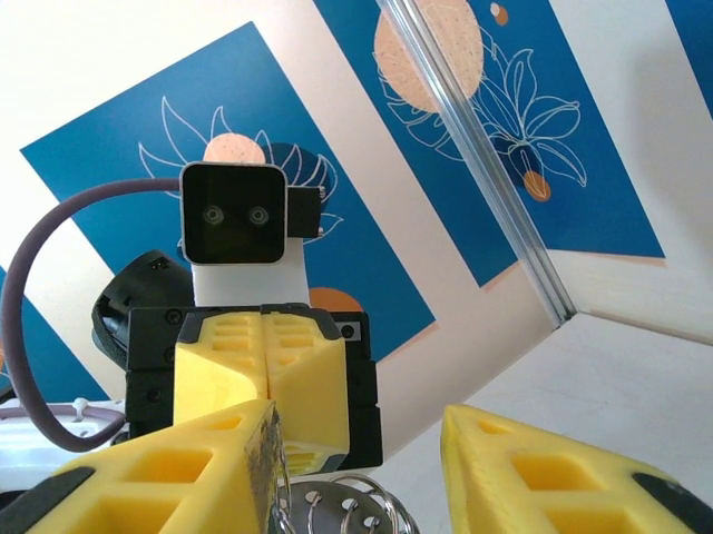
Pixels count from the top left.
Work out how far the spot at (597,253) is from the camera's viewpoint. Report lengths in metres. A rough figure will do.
roughly 0.71 metres
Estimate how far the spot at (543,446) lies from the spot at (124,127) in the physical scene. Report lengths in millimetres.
roughly 769 millimetres
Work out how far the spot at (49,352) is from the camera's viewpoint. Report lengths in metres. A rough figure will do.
roughly 0.69 metres
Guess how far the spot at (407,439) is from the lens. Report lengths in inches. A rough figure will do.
roughly 33 inches
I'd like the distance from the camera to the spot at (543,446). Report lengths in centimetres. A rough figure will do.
roughly 7 centimetres
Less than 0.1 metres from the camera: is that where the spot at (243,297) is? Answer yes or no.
no
